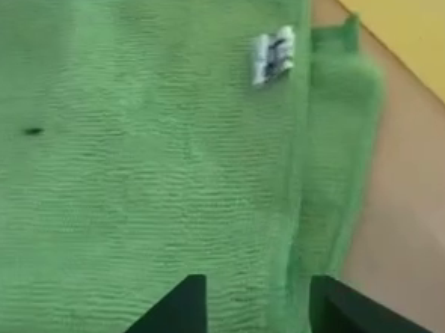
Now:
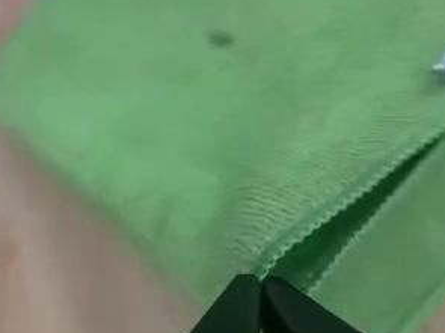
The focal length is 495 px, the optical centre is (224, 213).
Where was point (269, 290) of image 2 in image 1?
on the gripper
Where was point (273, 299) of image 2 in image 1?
on the gripper
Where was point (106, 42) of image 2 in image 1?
out of view
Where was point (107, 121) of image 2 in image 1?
out of view
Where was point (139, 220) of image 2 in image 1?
out of view
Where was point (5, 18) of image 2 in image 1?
out of view
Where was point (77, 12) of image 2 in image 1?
out of view
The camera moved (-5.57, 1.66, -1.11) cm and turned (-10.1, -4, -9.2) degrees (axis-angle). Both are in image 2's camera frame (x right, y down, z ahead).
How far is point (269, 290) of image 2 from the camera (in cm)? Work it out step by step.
Match in image 1: it moves with the camera, so can't triangulate
Estimated depth ≈ 9.6 cm
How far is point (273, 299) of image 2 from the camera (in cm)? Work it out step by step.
Match in image 1: it moves with the camera, so can't triangulate
Estimated depth ≈ 9.2 cm
